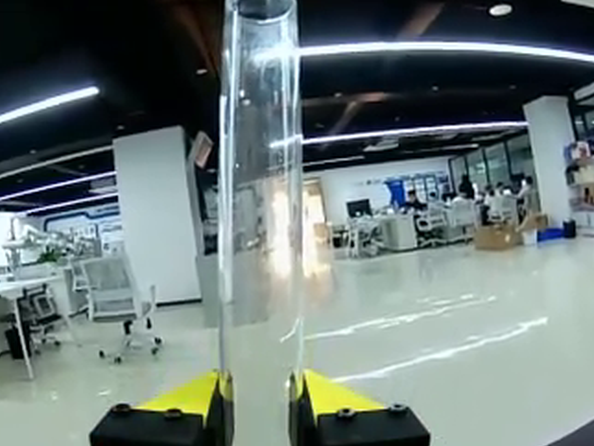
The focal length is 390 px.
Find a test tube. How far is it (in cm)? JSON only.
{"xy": [261, 168], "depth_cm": 9.8}
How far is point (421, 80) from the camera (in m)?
4.719
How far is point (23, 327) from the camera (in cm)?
308.8
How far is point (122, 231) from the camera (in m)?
4.857
